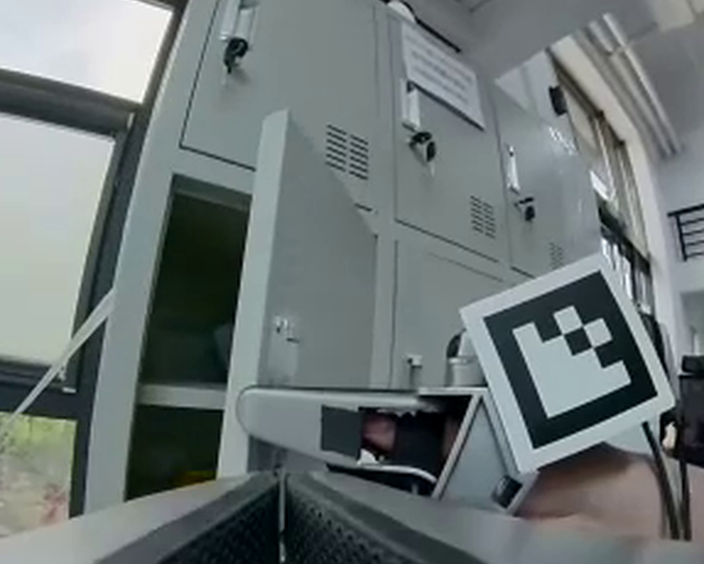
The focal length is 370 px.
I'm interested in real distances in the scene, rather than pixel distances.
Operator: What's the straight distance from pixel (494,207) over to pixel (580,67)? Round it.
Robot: 487 centimeters
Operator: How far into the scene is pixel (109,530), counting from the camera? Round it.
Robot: 6 centimeters
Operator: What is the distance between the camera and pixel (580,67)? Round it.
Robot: 400 centimeters
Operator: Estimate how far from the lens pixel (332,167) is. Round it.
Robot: 45 centimeters
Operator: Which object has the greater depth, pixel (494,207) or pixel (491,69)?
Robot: pixel (491,69)
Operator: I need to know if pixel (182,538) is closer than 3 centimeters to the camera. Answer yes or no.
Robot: no
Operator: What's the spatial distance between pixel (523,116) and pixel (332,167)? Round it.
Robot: 66 centimeters
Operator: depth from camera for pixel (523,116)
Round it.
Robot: 86 centimeters
